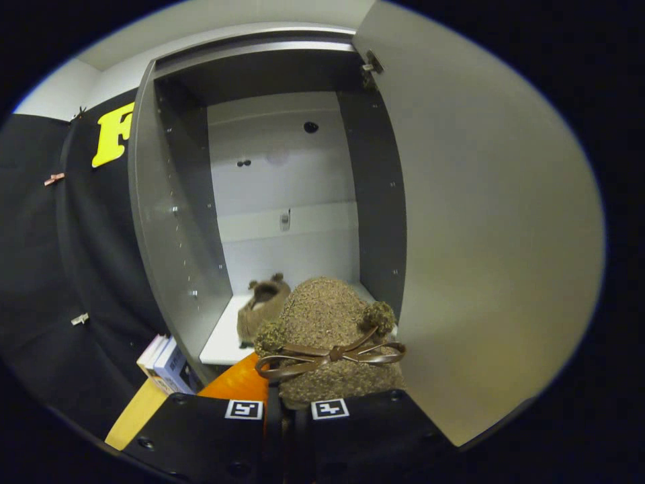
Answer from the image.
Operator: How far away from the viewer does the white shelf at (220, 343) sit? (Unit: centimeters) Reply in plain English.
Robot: Along the camera's viewing axis, the white shelf at (220, 343) is 30.1 cm out.
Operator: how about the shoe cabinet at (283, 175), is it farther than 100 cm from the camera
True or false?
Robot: False
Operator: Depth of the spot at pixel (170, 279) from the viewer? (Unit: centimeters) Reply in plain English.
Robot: Along the camera's viewing axis, the spot at pixel (170, 279) is 24.3 cm out.
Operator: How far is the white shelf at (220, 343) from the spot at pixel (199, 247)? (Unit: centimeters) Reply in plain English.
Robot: The estimated distance from the spot at pixel (199, 247) to the white shelf at (220, 343) is 20.1 cm.
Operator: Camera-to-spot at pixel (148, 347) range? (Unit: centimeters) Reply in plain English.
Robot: The spot at pixel (148, 347) is at a depth of 35.3 cm.
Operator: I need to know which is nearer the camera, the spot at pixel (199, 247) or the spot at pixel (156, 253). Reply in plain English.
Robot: When the spot at pixel (199, 247) and the spot at pixel (156, 253) are compared by distance to the camera, the closer is the spot at pixel (156, 253).
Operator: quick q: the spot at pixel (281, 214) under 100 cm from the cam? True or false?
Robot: True
